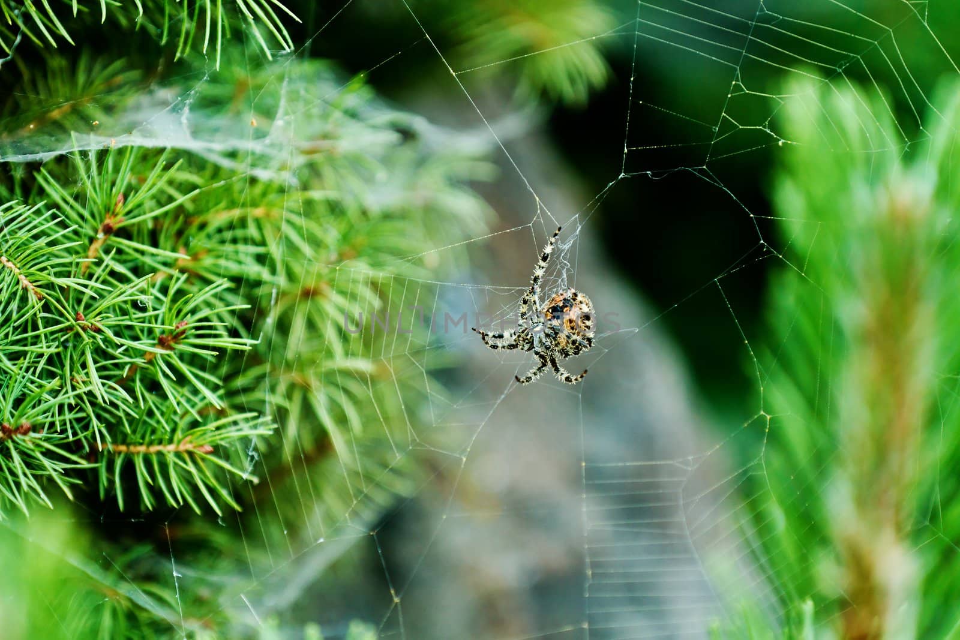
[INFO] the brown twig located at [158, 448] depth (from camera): 0.149 metres.
